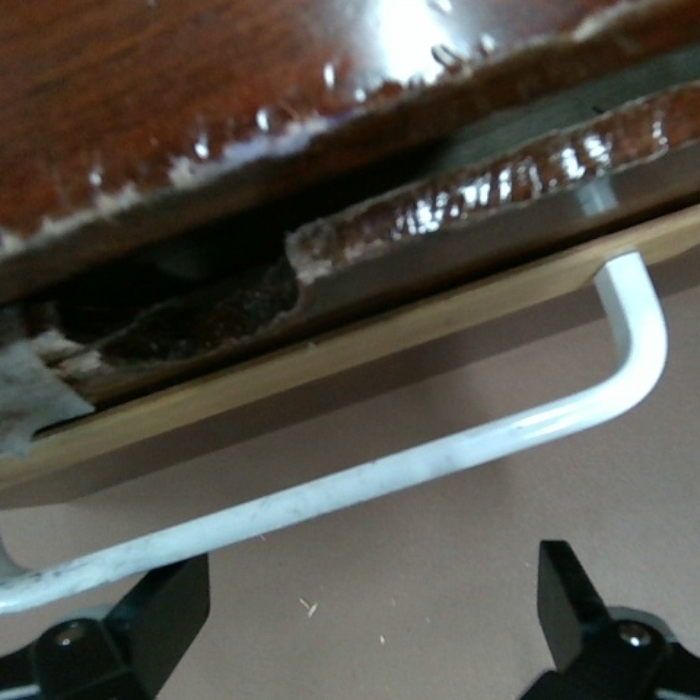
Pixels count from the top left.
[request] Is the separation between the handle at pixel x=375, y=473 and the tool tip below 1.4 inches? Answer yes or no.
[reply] No.
